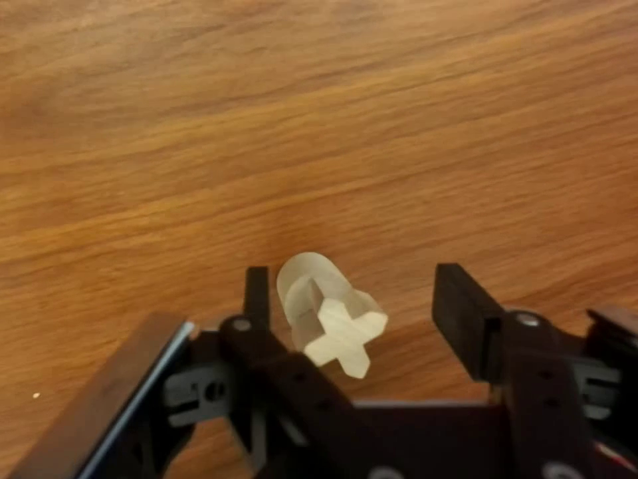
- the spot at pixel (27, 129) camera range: 18.0 centimetres.
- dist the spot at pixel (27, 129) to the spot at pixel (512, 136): 19.7 centimetres.
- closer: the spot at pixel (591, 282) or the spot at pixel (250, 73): The spot at pixel (250, 73).
